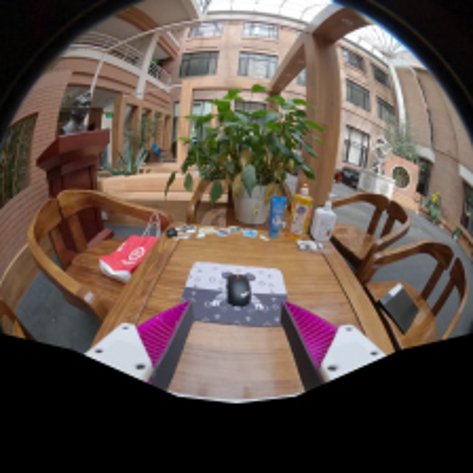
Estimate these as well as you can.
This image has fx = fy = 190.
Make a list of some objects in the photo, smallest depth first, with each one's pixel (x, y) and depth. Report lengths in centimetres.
1. black computer mouse: [237, 286]; 42.5 cm
2. gray mouse pad: [205, 284]; 45.8 cm
3. orange liquid bottle: [303, 201]; 64.3 cm
4. red bag: [119, 265]; 65.6 cm
5. blue tube: [277, 203]; 66.7 cm
6. white bottle: [324, 222]; 67.8 cm
7. wooden chair: [355, 243]; 109.0 cm
8. wooden chair: [218, 214]; 135.8 cm

